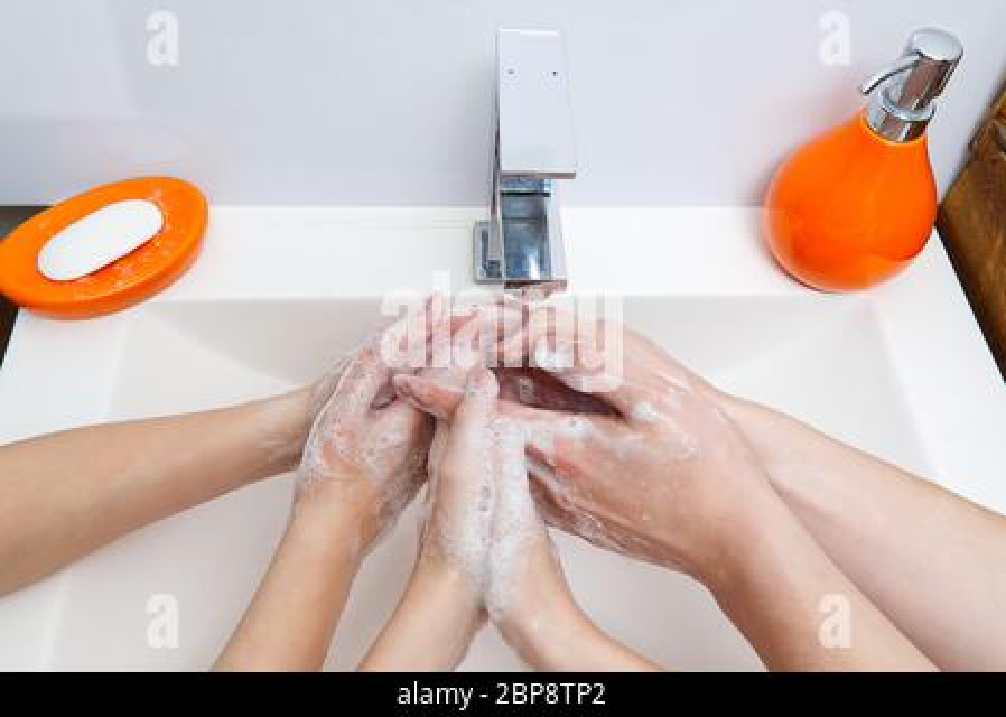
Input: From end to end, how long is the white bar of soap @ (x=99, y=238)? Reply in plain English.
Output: 8 centimetres or so.
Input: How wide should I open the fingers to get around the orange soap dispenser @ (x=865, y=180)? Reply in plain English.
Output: That'd be about 9 centimetres.
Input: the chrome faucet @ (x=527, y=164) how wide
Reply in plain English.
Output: About 4 centimetres, judging by the image.
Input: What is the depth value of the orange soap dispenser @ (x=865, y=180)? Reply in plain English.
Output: Close to 80 centimetres.
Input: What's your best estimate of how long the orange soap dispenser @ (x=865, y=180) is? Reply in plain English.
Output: That's around 17 centimetres.
